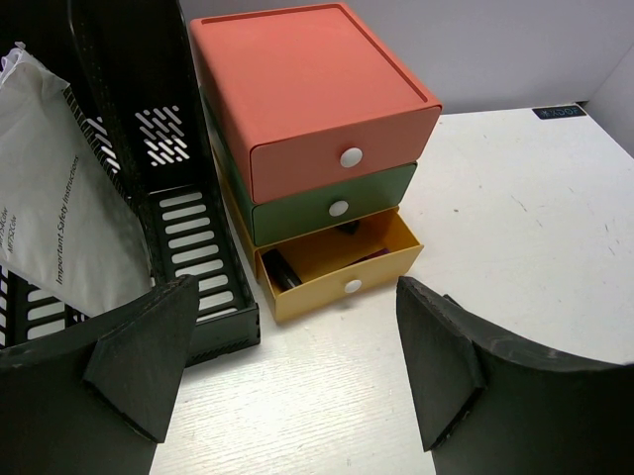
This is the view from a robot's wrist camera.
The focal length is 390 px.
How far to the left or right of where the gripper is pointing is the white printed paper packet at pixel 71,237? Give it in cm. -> left: 19 cm
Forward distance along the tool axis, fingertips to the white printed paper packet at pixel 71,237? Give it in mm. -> roughly 123 mm
